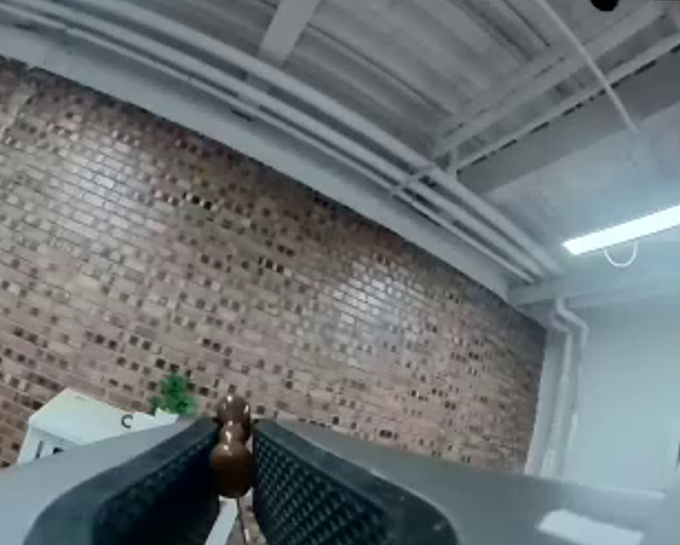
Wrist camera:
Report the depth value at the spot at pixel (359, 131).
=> Around 1.83 metres
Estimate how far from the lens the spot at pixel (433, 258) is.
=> Around 2.68 metres
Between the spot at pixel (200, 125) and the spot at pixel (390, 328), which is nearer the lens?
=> The spot at pixel (200, 125)
